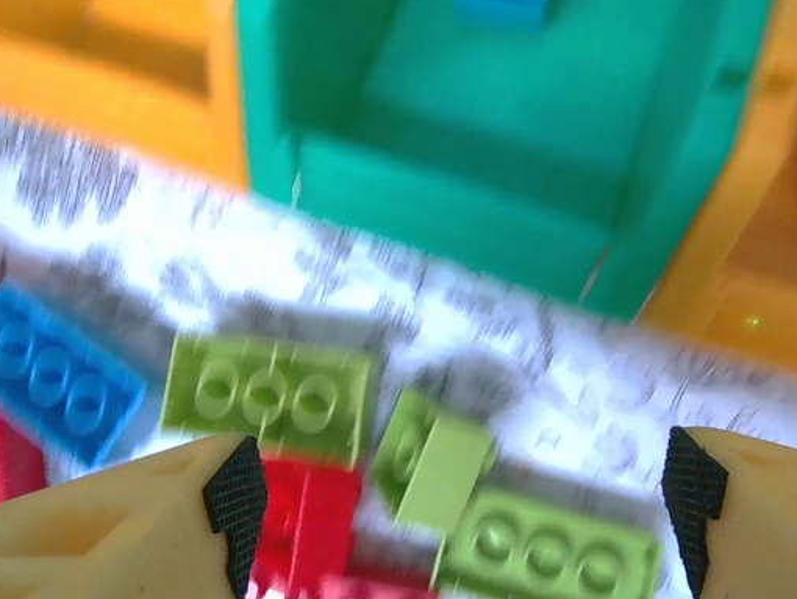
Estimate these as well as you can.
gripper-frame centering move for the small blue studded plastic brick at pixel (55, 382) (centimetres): 13.1 to the left; 5.7 down
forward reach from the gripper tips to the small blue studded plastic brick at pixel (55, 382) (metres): 0.088
